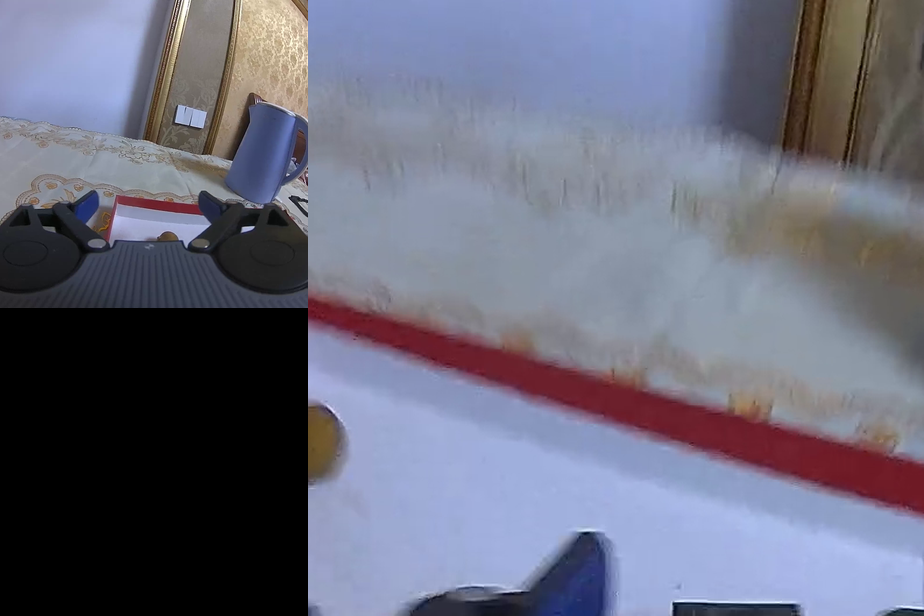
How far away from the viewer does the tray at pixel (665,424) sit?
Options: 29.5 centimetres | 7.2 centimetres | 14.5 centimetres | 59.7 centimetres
29.5 centimetres

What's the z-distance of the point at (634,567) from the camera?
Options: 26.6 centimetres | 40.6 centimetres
26.6 centimetres

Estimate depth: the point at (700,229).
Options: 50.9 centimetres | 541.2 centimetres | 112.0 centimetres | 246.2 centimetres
50.9 centimetres

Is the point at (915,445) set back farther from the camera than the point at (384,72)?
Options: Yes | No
No

